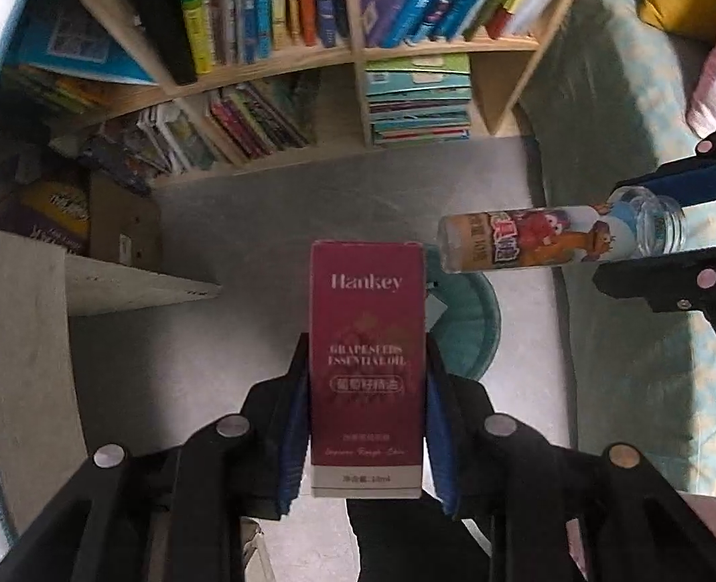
From the viewpoint of this photo, the point at <337, 19> is 47.6 centimetres away.
From where the picture was taken, the point at <153, 359> is about 89.8 centimetres away.
From the lens, the point at <415, 413> is about 10.1 centimetres away.
Between the point at <67, 232> and the point at <311, 542>, the more distant from the lens is the point at <311, 542>.
The camera is separated from the point at <398, 35> by 49.8 centimetres.
The point at <67, 232> and the point at <153, 359> sit about 40.8 centimetres from each other.
